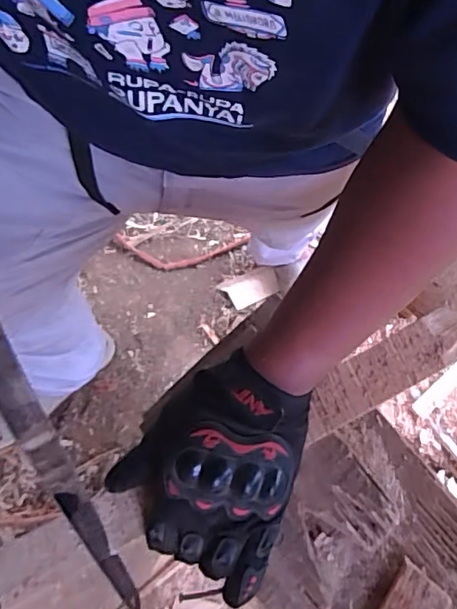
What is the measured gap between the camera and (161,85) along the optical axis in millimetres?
311

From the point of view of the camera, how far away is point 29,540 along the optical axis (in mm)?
465

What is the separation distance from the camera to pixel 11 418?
1183 mm

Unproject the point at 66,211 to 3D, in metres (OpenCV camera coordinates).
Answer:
(-0.171, -0.112, 0.600)

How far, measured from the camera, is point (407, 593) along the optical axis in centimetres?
42.3

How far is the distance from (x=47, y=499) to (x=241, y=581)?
834 millimetres

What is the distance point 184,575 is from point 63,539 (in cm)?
69.1

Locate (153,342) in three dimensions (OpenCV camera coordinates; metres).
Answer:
(-0.154, 0.065, 1.265)

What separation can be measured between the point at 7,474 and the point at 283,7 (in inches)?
44.88

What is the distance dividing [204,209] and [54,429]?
0.718 metres

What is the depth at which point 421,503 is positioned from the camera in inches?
17.39

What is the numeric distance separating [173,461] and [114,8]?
30.5 cm

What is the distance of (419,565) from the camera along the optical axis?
0.434 meters

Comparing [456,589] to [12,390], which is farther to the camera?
[12,390]

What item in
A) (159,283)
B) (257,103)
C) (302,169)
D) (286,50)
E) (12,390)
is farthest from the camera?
(159,283)

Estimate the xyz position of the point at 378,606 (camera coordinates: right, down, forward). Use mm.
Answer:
(121, 222, 430)

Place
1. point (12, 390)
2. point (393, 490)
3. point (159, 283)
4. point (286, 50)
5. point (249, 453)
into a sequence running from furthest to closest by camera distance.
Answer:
point (159, 283), point (12, 390), point (393, 490), point (249, 453), point (286, 50)

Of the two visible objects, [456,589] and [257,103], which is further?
[456,589]

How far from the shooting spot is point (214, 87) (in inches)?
11.74

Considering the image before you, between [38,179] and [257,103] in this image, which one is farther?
[38,179]

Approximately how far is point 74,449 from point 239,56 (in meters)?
1.053

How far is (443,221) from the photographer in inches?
10.41

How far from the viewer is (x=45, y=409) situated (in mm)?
1199
